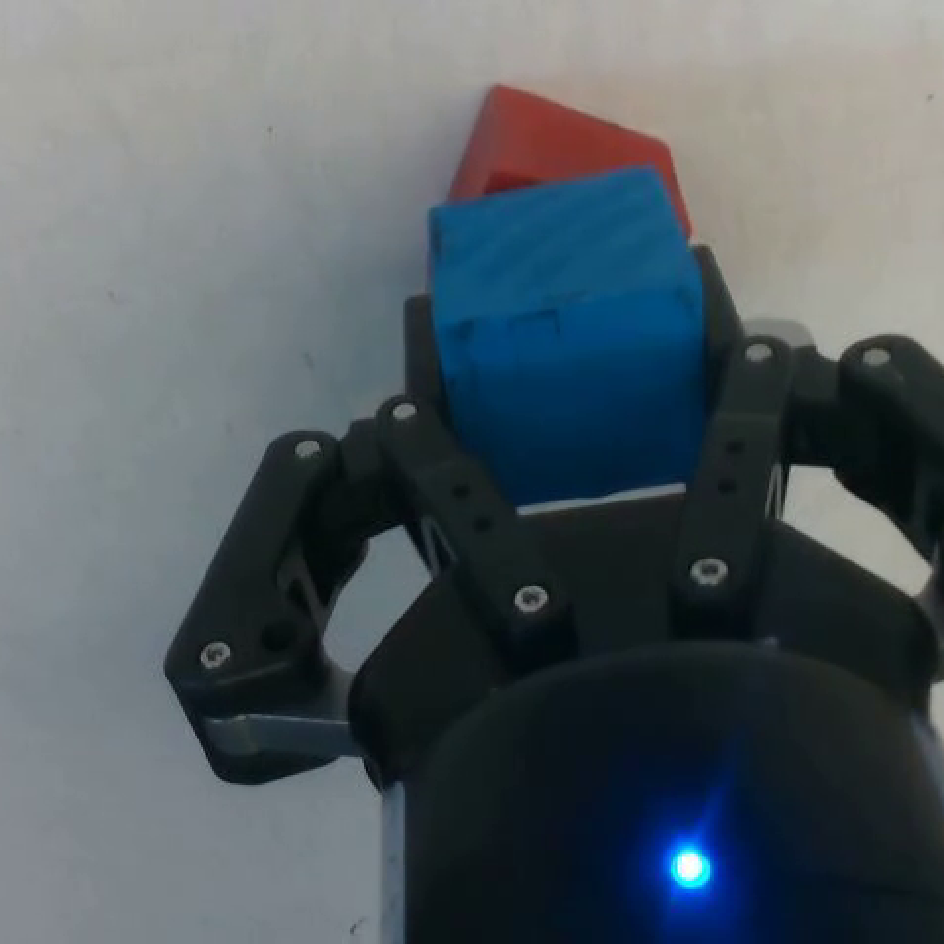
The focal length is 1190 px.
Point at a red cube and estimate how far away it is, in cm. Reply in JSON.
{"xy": [547, 146], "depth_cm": 28.3}
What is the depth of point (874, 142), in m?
0.309
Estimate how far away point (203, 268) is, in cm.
33.7
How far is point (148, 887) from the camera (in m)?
0.540
